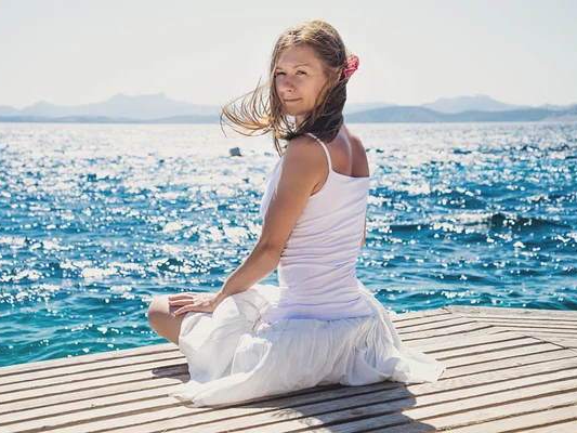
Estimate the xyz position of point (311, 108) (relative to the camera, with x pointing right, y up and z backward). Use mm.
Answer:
(103, 489, -3161)

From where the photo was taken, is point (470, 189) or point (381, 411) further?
point (470, 189)

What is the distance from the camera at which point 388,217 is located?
19480 mm

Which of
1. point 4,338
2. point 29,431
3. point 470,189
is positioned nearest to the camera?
point 29,431

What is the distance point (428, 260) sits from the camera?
1339cm

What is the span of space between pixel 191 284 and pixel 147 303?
1.36 meters

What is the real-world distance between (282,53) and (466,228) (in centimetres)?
1473

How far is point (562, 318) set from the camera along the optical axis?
16.4 ft

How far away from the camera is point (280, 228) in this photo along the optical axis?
3.07 meters

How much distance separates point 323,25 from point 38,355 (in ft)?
20.5

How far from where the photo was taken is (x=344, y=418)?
9.78ft

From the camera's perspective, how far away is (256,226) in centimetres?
1839

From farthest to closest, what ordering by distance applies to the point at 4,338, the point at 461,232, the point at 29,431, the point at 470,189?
the point at 470,189 → the point at 461,232 → the point at 4,338 → the point at 29,431

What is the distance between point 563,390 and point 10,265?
455 inches

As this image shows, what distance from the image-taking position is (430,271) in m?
12.4

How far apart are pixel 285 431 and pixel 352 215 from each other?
3.28 ft

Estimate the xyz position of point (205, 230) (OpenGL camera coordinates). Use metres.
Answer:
(-2.12, -0.34, -17.63)

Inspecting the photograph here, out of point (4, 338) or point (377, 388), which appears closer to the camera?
point (377, 388)

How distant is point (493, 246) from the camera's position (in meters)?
15.0

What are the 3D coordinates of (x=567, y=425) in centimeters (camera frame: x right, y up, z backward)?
(116, -87, -292)

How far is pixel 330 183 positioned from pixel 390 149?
216 ft

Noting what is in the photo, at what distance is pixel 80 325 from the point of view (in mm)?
9050

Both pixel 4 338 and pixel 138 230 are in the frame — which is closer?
pixel 4 338
